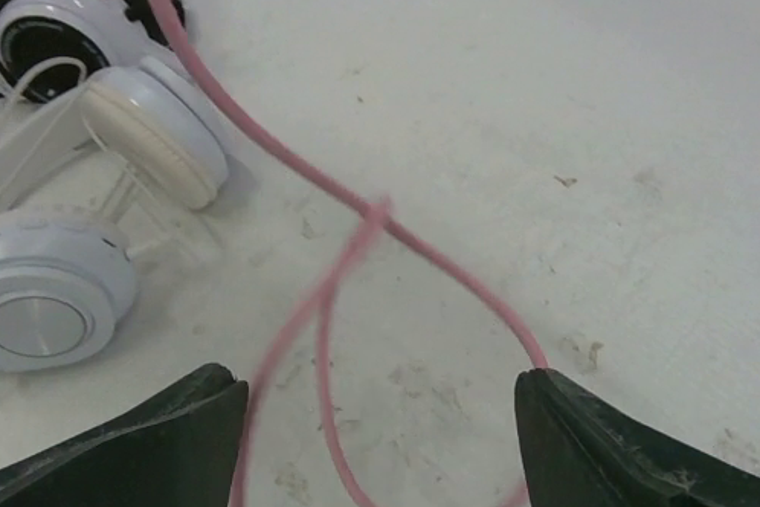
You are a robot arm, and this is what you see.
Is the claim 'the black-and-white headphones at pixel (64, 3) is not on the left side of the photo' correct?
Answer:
no
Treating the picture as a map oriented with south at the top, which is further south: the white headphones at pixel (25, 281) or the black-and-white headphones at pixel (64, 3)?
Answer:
the black-and-white headphones
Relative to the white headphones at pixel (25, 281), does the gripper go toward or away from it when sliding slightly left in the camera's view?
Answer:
toward
